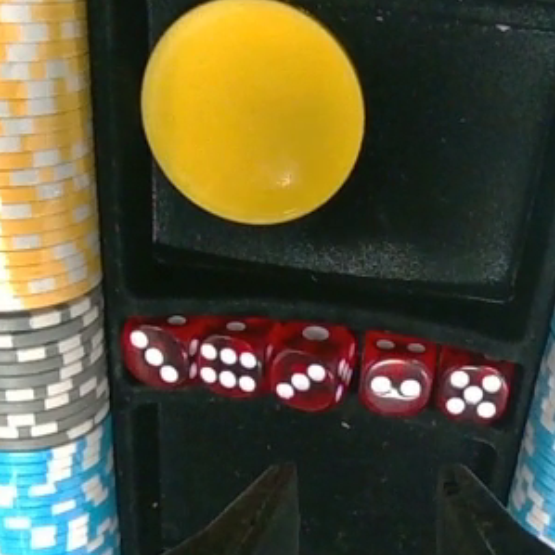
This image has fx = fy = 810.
Grasp planning: width of the red dice at pixel x=310, y=348? Round it. 2 cm, roughly.
depth of the yellow disc at pixel x=249, y=78
Round it. Maybe 17 cm.
How much distance separates the camera from the red dice at pixel x=310, y=348? Round it. Somewhere near 19 cm.
I'd like to know the distance between the red dice at pixel x=310, y=348 and the yellow disc at pixel x=249, y=78. Round it. approx 6 cm
